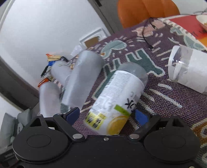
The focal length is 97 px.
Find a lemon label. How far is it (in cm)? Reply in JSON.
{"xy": [116, 102], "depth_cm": 12.9}
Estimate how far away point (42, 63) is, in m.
1.79
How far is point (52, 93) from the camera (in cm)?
27.2
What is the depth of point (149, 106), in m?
0.15
